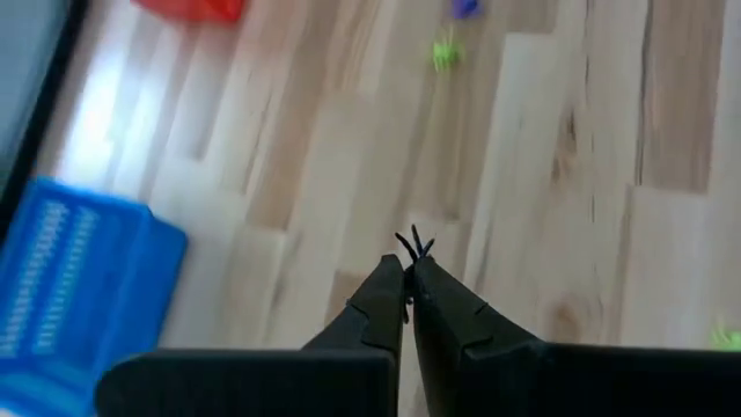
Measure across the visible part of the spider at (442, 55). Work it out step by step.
True size ≈ 2.3 cm
Opposite edges: (433, 63), (457, 43)
Size in pixels = √((457 - 433)² + (63 - 43)²) = 31 px
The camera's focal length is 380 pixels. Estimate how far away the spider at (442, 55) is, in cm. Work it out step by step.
Depth = focal length × true size / size in pixels = 380 × 2.3 / 31 = 28.2 cm
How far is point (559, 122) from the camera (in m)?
0.252
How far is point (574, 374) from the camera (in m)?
0.035
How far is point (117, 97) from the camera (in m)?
0.352
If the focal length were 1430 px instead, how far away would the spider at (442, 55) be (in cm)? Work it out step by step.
Depth = focal length × true size / size in pixels = 1430 × 2.3 / 31 = 106.1 cm
